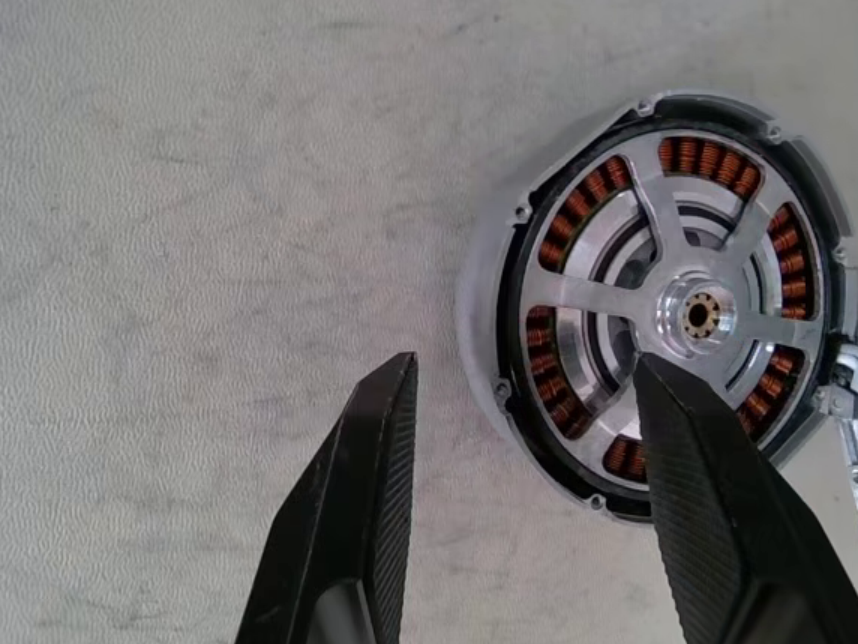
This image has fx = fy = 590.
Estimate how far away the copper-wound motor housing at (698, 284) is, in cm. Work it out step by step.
Actual size ≈ 9.8 cm
Edges: (471, 384), (847, 220)
Size in the image = √((847 − 471)² + (384 − 220)²) = 410 px
Distance = focal length × actual size / size in the image = 590 × 9.8 / 410 = 14.1 cm
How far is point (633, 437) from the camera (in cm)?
12.2
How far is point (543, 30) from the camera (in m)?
0.139
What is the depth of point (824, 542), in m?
0.061
